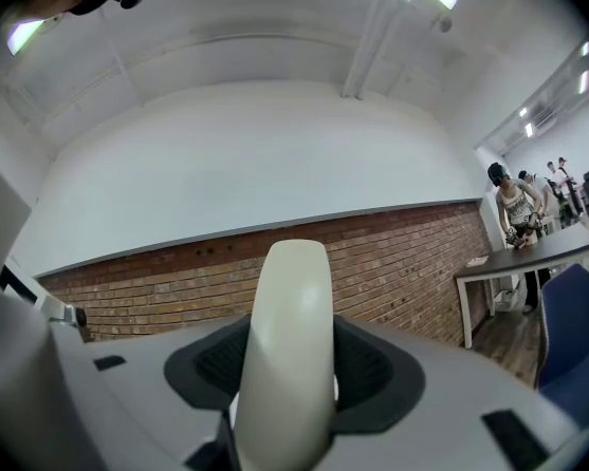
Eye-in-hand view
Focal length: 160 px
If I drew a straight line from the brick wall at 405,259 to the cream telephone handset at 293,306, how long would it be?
127.2 centimetres

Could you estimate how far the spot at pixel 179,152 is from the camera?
90.2 centimetres

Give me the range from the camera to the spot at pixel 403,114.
156.0 centimetres

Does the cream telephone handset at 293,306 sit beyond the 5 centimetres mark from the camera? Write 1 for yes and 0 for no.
1

